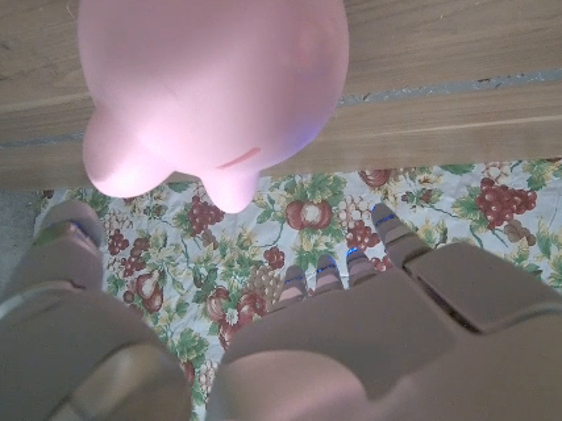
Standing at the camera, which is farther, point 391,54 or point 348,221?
point 348,221

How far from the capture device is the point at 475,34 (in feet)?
0.696

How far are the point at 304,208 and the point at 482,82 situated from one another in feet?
1.217

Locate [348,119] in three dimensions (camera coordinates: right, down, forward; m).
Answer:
(0.084, -0.103, 0.356)

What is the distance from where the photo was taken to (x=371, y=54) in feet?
0.795

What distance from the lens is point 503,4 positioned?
0.185 m

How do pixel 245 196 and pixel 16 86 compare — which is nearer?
pixel 245 196

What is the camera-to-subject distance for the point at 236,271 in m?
0.624

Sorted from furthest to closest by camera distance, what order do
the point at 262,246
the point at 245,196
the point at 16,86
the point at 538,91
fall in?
the point at 262,246, the point at 16,86, the point at 538,91, the point at 245,196

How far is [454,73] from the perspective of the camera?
0.844ft

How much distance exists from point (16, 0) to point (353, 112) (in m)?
0.288

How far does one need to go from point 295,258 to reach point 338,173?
178mm

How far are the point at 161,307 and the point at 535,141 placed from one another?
2.474 feet

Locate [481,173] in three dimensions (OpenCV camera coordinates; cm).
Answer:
(35.8, -6.2, 49.3)

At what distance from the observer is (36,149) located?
20.48 inches

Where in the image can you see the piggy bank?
(212, 82)

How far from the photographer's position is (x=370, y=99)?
0.309 meters

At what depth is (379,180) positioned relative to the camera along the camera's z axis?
547 millimetres
